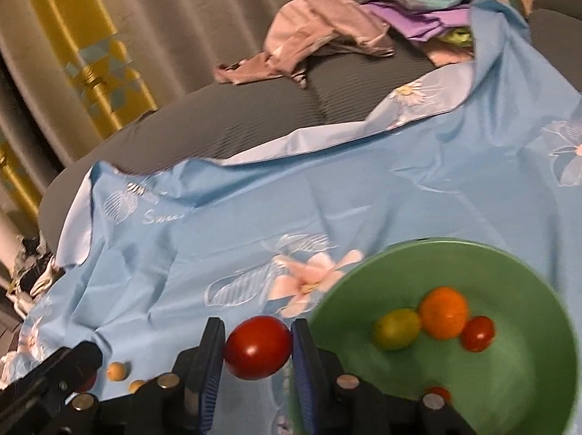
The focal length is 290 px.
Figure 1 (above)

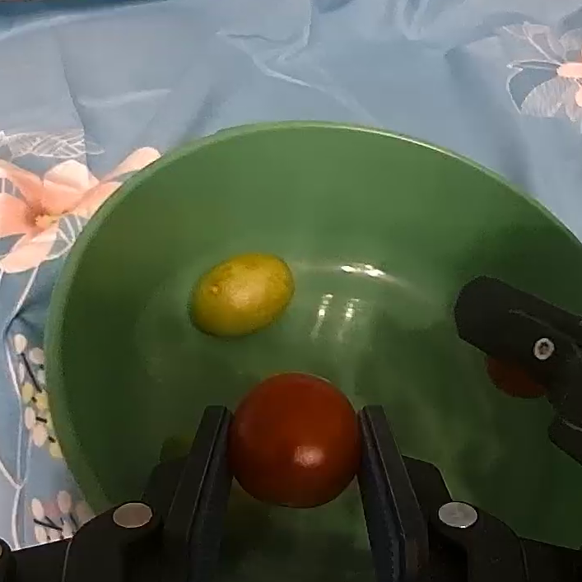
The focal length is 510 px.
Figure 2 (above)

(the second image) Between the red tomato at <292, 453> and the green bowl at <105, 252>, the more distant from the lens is the green bowl.
